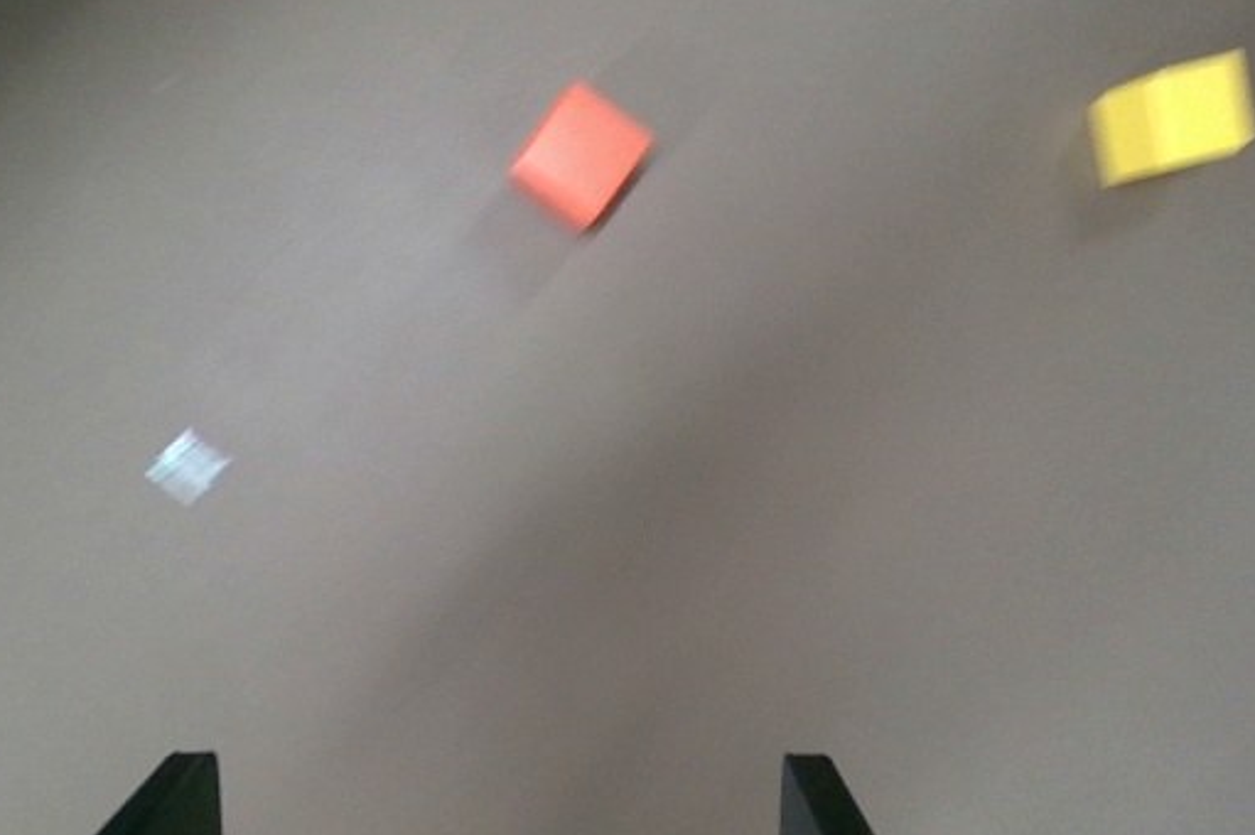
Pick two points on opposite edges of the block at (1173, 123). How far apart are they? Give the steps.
Physical size ≈ 5.5 cm
Opposite edges: (1160, 68), (1185, 168)
Size in pixels = √((1185 − 1160)² + (168 − 68)²) = 103 px
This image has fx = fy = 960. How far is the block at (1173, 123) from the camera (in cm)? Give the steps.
Distance = focal length × physical size / size in pixels = 960 × 5.5 / 103 = 51.3 cm
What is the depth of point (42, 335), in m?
0.50
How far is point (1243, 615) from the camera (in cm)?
57.8
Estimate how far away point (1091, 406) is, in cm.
55.8
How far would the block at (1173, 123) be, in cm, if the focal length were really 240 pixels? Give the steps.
Distance = focal length × physical size / size in pixels = 240 × 5.5 / 103 = 12.8 cm
